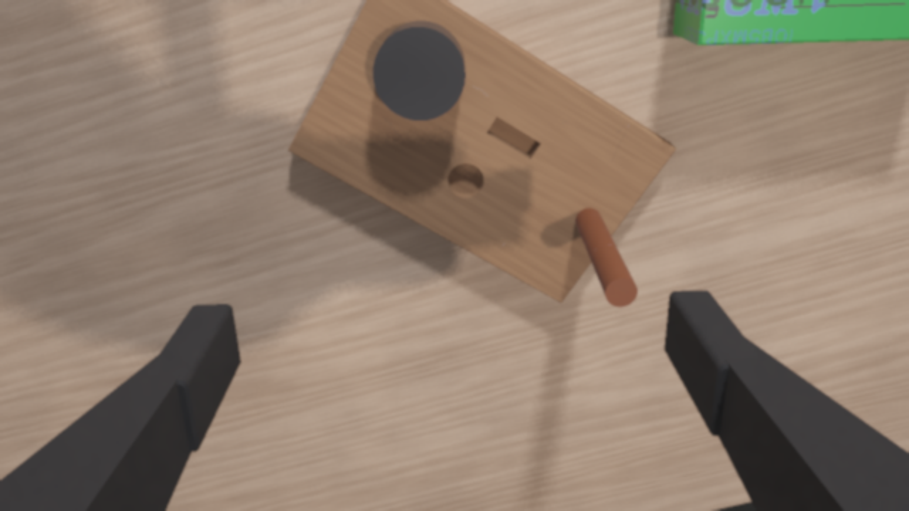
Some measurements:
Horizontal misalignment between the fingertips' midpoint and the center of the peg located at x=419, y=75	3 cm
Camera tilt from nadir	24 deg
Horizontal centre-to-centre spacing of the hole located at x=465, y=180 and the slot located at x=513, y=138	2 cm
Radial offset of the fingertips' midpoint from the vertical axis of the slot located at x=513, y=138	2 cm
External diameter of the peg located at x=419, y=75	3 cm
